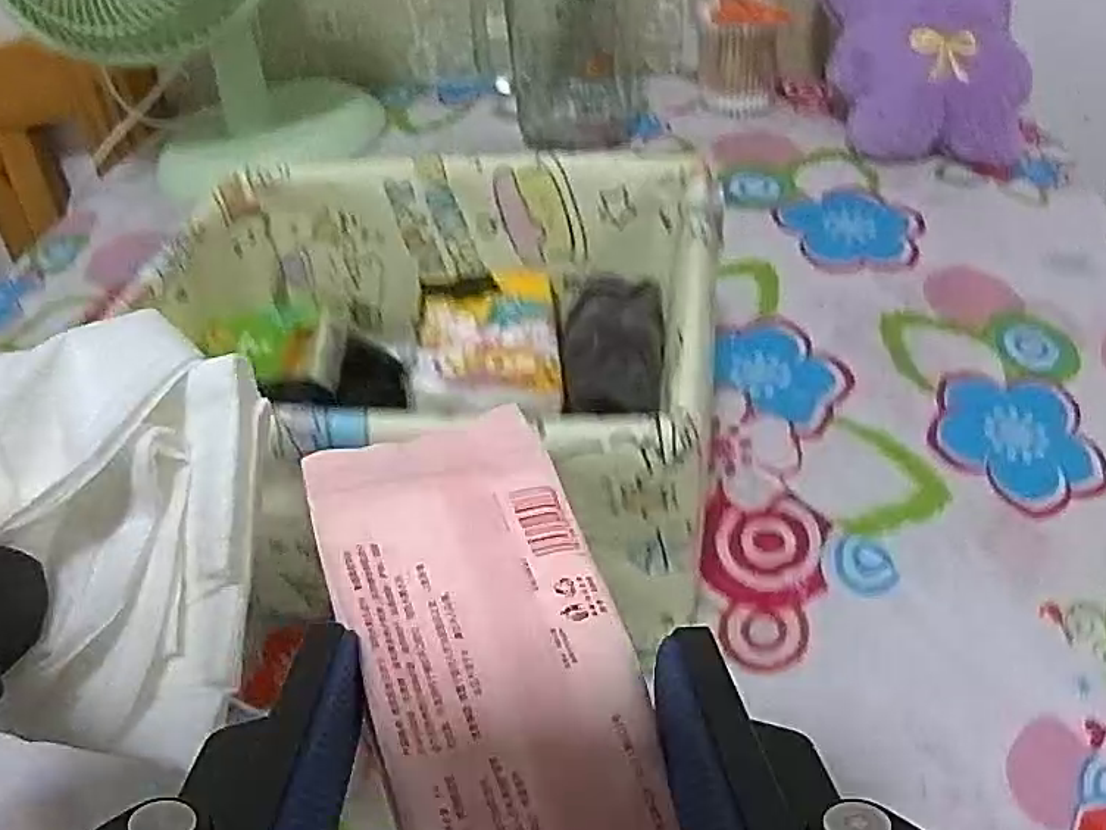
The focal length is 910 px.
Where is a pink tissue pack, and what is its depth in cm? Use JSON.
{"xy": [511, 713], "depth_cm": 11.3}
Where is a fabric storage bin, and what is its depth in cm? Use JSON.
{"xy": [364, 234], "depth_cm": 35.9}
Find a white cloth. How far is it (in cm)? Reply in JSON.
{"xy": [102, 453], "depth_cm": 13.5}
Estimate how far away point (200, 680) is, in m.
0.134
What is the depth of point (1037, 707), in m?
0.238
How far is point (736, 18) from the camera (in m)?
0.519
